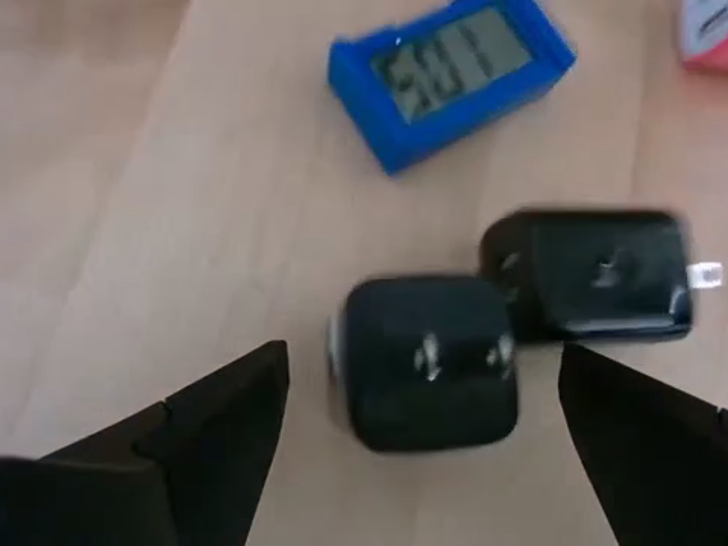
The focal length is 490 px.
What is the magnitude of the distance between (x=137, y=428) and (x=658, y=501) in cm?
7.7

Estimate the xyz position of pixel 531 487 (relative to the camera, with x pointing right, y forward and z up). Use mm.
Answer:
(44, 126, -56)

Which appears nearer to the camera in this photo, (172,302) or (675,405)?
(675,405)

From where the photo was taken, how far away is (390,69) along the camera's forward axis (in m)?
0.13

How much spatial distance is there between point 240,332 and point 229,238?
0.96 inches

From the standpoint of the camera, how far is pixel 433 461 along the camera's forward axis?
123 millimetres

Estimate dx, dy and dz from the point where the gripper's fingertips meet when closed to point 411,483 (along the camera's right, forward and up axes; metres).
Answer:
(-0.001, 0.012, -0.032)

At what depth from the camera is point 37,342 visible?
0.11m

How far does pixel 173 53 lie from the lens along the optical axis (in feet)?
0.45

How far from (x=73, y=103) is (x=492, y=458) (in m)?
0.14

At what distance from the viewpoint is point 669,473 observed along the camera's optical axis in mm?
70

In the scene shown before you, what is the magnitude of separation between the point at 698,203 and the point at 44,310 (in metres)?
0.19

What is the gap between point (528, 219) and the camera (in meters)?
0.11

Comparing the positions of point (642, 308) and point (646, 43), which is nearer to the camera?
point (642, 308)

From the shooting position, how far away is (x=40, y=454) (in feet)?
0.36

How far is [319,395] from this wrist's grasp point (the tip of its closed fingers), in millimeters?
29

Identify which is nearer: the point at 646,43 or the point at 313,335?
the point at 313,335

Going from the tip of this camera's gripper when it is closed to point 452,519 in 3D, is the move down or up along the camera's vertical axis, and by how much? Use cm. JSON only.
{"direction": "down", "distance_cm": 4.1}

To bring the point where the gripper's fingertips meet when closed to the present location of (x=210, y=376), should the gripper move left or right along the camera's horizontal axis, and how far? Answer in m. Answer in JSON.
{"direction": "left", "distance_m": 0.039}

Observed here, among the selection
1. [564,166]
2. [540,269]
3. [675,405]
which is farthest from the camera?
[564,166]

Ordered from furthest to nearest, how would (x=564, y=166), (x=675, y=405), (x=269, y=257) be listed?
(x=564, y=166) > (x=269, y=257) > (x=675, y=405)

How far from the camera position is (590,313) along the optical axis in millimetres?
106

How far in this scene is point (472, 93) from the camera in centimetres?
13.2

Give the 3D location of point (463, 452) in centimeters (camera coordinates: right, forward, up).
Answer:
(2.6, 12.5, -4.6)

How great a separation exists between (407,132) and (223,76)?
0.178 feet

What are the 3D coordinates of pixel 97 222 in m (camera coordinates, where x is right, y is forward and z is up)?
(-0.066, 0.122, 0.013)

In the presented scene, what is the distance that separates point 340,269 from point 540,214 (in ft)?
0.17
